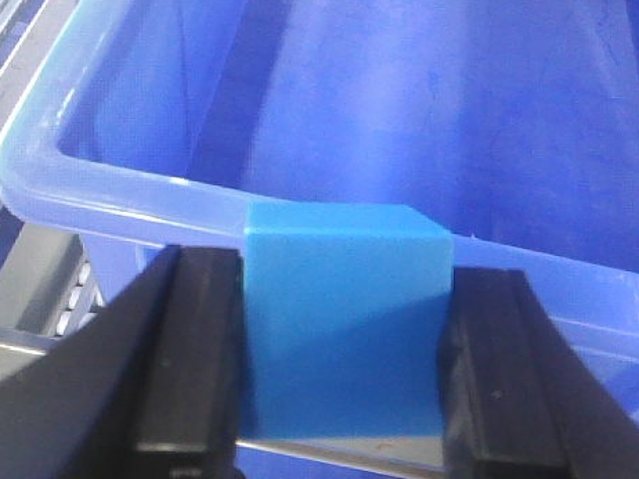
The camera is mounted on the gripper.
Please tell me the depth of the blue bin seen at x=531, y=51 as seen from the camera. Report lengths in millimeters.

Along the camera's viewing axis, the blue bin seen at x=531, y=51 is 530 mm out.

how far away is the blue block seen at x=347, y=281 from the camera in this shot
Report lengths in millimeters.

Along the camera's viewing axis, the blue block seen at x=347, y=281 is 105 mm out.

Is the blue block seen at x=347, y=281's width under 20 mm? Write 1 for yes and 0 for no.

0

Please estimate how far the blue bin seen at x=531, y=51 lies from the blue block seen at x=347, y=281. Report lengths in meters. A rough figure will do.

The segment joining the blue bin seen at x=531, y=51 and the blue block seen at x=347, y=281 has a length of 0.46 m.

